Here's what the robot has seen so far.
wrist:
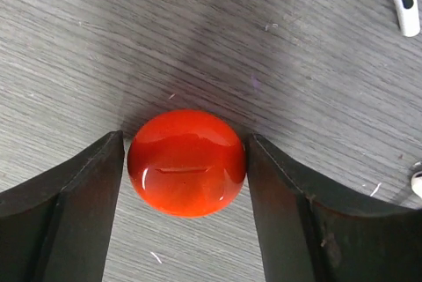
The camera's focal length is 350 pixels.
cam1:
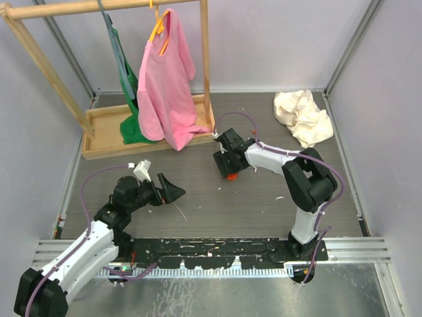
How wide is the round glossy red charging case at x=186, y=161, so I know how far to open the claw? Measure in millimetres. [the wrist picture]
47 millimeters.
